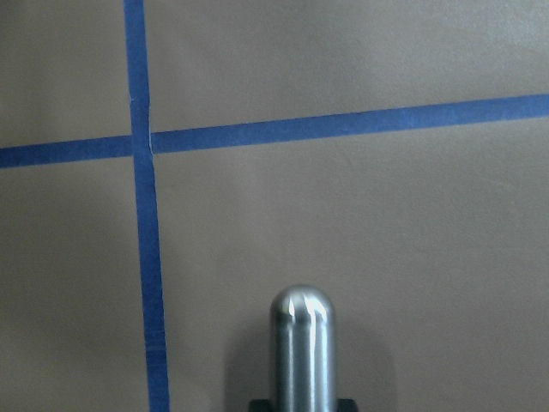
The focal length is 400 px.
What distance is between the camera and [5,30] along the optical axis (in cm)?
19.1

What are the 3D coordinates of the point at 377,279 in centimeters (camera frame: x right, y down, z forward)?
(4.4, 3.0, 17.0)

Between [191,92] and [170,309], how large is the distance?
98 mm

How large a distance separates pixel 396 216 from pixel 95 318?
0.142 metres

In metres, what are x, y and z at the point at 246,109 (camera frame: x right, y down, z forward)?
(-0.013, -0.044, 0.178)

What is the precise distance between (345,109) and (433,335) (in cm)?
10.3

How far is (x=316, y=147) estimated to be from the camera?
175 mm

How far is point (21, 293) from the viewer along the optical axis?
18.5cm

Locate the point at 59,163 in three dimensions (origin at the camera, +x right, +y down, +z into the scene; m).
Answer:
(-0.100, -0.021, 0.186)

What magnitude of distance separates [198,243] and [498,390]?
14.1 centimetres

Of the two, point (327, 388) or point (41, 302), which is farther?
point (41, 302)

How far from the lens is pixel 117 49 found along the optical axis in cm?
18.5

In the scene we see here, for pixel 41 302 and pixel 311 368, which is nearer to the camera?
pixel 311 368

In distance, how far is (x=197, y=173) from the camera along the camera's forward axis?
179 mm

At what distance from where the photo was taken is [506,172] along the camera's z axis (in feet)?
0.549

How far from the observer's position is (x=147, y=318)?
0.589 feet

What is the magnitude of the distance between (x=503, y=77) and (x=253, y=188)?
0.117m

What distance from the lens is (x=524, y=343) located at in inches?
6.47

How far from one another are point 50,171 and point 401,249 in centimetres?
16.3

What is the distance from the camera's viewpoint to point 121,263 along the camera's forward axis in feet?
0.595
